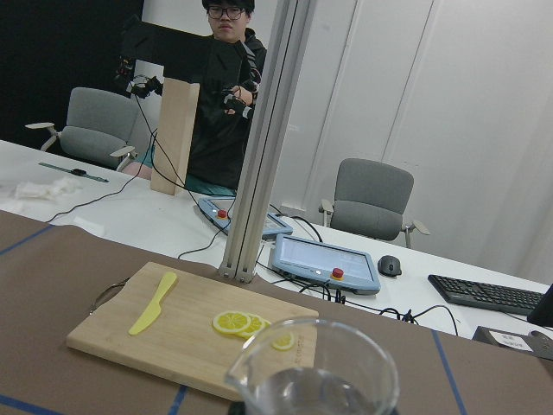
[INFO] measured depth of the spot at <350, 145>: 2601 mm
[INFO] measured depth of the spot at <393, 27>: 2352 mm
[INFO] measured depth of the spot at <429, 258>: 1424 mm
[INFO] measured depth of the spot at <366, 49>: 2407 mm
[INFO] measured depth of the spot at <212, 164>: 1656 mm
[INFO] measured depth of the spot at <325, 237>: 1375 mm
